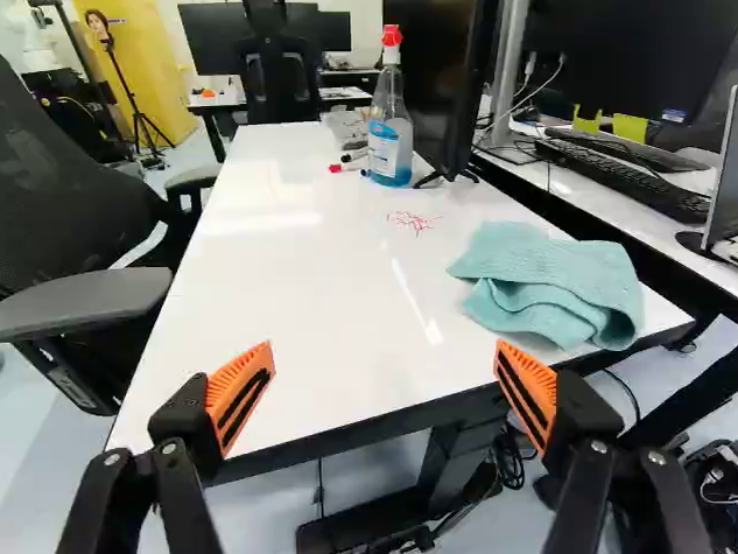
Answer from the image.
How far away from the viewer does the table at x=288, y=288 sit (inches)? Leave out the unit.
12.5
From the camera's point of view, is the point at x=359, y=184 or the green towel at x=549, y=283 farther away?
point at x=359, y=184
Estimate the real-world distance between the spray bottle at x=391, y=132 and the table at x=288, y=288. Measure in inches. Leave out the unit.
15.8
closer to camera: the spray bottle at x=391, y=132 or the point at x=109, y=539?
point at x=109, y=539
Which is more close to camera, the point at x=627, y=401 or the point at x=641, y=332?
point at x=641, y=332
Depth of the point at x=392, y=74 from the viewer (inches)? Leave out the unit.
19.5
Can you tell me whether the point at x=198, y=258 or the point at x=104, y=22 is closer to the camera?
point at x=198, y=258
